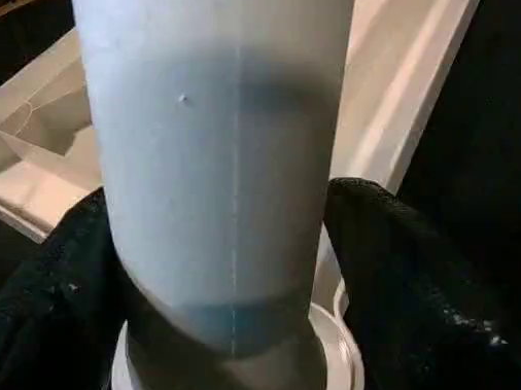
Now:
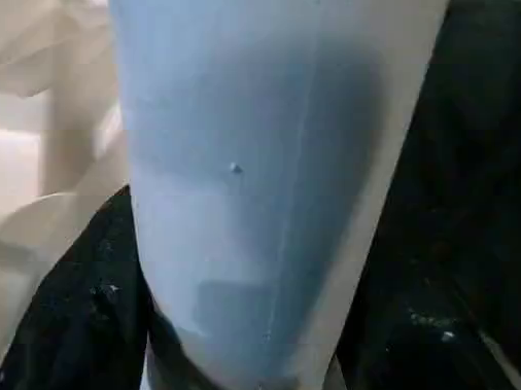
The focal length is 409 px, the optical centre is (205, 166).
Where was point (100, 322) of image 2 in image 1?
on the gripper
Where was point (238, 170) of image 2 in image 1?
moved
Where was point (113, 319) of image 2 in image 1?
on the gripper
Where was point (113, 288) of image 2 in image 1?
on the gripper
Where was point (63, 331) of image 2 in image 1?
on the gripper
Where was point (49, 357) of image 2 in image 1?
on the gripper
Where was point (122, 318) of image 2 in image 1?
on the gripper
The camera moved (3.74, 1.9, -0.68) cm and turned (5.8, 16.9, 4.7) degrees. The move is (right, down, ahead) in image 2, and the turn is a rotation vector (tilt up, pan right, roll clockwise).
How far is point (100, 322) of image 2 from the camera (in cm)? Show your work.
In image 1: it moves with the camera, so can't triangulate
Depth ≈ 6.1 cm
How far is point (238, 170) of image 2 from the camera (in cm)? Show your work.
In image 1: it moved, so can't triangulate
Depth ≈ 5.2 cm
